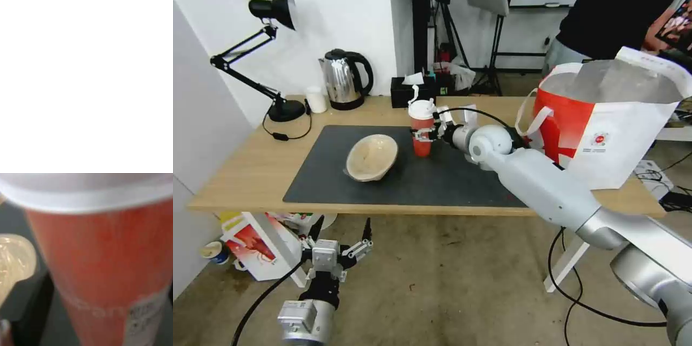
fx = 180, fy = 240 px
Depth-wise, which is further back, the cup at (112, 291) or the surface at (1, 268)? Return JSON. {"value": "surface at (1, 268)"}
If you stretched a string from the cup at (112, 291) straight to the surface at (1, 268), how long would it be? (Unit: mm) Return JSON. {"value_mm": 191}
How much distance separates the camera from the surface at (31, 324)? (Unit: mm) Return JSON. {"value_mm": 90}
